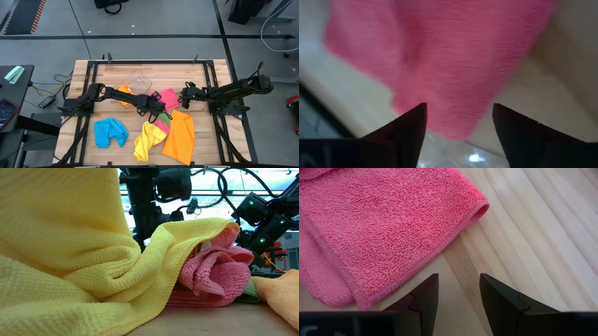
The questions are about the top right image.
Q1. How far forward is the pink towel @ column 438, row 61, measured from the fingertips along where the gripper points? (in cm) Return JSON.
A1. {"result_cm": 4.5}

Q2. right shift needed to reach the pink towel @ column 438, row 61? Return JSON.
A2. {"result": false}

